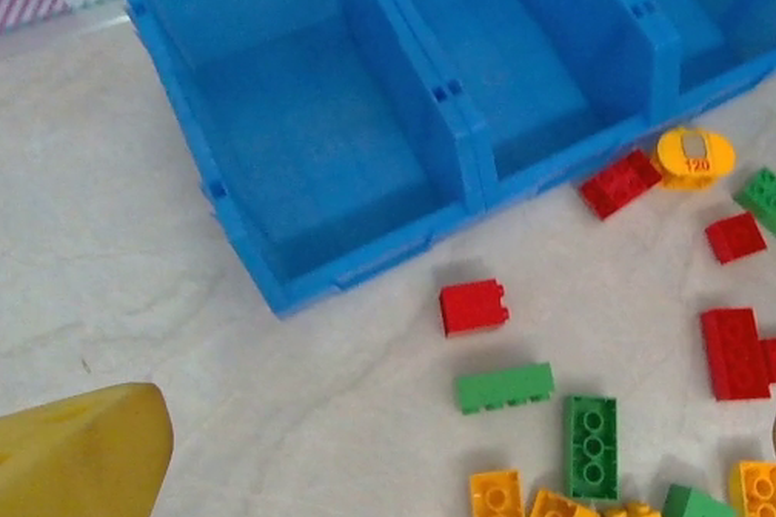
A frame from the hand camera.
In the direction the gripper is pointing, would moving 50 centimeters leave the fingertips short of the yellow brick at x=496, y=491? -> no
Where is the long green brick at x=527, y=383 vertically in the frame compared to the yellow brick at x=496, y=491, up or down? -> up
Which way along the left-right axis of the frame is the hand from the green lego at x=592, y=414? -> left
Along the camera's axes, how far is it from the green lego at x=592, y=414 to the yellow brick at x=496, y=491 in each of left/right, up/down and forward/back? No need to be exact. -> 7 centimeters to the left / 4 centimeters down / 2 centimeters back
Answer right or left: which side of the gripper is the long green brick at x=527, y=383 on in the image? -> right
